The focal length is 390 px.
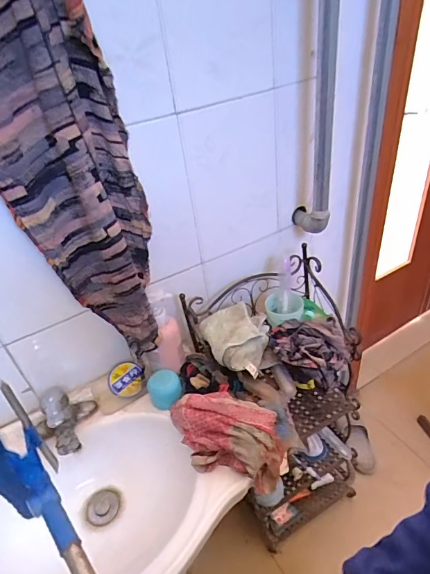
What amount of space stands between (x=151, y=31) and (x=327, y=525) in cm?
132.7

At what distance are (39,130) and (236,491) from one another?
63.1cm

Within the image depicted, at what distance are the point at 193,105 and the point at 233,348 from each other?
46.1 cm

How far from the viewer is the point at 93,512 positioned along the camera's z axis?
0.742m

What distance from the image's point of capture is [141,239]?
0.714 metres

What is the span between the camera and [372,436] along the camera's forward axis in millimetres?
1355

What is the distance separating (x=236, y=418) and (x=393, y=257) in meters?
1.162

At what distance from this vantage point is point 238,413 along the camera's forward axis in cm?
65.8

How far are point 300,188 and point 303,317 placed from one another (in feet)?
0.951

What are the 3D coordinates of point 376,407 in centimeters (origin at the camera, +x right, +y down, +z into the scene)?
(59.6, 44.6, 142.8)

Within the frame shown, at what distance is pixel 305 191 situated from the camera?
2.876 ft

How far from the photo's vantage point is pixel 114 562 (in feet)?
2.153

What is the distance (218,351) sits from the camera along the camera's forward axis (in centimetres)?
75.4

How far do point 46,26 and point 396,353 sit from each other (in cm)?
170.6

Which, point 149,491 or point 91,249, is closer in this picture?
point 91,249

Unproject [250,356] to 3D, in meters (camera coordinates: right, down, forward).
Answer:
(0.072, 0.142, 0.796)

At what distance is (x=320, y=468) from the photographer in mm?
1071

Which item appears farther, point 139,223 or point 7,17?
point 139,223

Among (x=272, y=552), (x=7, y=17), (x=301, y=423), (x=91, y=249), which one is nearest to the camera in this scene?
(x=7, y=17)

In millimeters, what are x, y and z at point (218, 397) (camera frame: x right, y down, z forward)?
(6, 202, 714)

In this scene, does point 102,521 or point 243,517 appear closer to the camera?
point 102,521

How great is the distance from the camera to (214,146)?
762mm

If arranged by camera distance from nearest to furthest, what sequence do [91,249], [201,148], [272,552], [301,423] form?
[91,249], [201,148], [301,423], [272,552]
